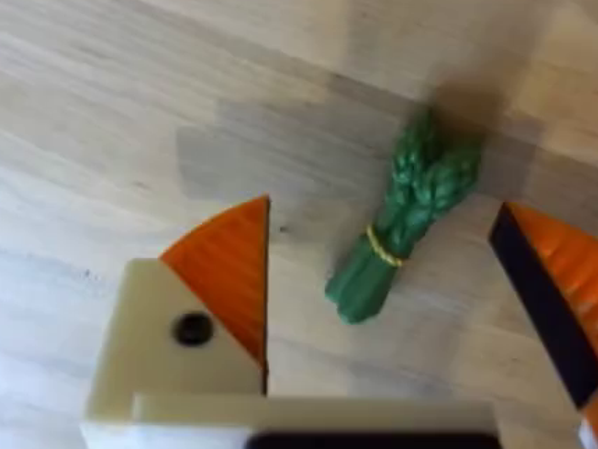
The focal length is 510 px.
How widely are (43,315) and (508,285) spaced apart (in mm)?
235

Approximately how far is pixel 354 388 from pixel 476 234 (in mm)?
110

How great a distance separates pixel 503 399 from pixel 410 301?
8.1 cm

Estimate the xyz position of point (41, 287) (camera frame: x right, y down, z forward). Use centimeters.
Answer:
(-13.4, 3.3, 25.4)

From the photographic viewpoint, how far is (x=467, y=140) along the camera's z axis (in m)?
0.205

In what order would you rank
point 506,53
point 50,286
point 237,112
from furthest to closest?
point 50,286
point 237,112
point 506,53

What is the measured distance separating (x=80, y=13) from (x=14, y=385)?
22.3 cm

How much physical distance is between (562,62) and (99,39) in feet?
0.564

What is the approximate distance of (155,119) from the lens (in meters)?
0.211

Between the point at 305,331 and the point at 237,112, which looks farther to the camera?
the point at 305,331

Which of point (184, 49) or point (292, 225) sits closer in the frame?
point (184, 49)

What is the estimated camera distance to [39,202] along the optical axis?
0.768ft

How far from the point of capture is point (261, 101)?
8.07 inches

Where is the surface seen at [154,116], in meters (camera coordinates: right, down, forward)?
(-0.061, -0.046, 0.210)

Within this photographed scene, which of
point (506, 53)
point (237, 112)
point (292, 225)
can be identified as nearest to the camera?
point (506, 53)

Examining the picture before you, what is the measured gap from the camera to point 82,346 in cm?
27.3

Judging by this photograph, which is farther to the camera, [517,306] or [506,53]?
[517,306]

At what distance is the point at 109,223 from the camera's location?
0.782 ft

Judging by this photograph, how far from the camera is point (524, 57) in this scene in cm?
18.9

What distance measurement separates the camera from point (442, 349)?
0.864 ft

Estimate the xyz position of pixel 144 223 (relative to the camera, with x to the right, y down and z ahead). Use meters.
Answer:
(-0.074, 0.000, 0.237)

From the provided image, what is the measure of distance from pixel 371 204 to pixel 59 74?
14.1 cm

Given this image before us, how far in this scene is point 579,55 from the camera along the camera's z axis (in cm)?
18.7
